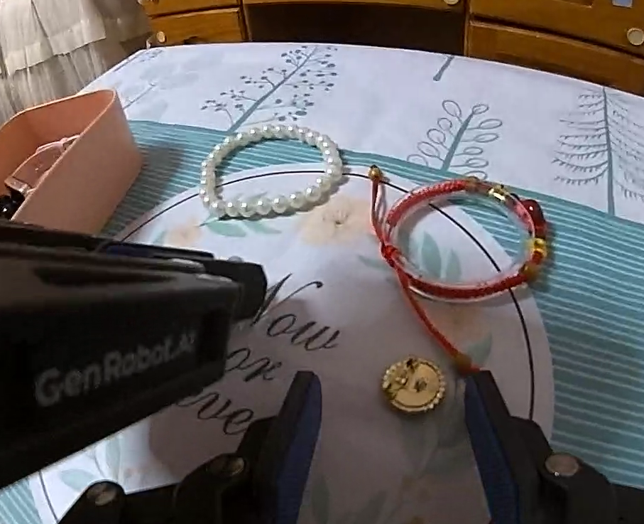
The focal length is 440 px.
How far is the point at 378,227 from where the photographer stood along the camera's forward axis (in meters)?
0.173

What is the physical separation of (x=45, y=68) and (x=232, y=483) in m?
1.573

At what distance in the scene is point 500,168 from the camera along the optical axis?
190 mm

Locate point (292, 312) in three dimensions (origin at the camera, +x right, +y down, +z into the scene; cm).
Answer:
(-1.1, 1.8, 15.5)

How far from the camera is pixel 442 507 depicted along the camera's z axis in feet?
0.338

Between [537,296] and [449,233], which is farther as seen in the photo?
[449,233]

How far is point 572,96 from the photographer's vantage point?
0.228 metres

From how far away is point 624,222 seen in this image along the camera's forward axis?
0.515 feet

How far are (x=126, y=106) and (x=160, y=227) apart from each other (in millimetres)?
172

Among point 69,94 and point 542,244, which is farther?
point 69,94

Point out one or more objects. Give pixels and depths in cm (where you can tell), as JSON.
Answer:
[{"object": "round gold brooch", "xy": [417, 386], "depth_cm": 12.6}, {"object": "red cord bracelet", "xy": [462, 242]}]

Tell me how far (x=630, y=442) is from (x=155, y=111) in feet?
1.088

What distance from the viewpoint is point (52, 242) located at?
0.123 m

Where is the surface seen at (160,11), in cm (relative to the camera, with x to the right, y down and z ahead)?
(-44.2, -63.4, 93.3)

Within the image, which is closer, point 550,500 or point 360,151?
point 550,500

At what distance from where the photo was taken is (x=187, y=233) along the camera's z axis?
19.3 cm

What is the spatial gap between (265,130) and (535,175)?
0.469 ft

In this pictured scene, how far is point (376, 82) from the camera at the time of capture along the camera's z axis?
261 millimetres
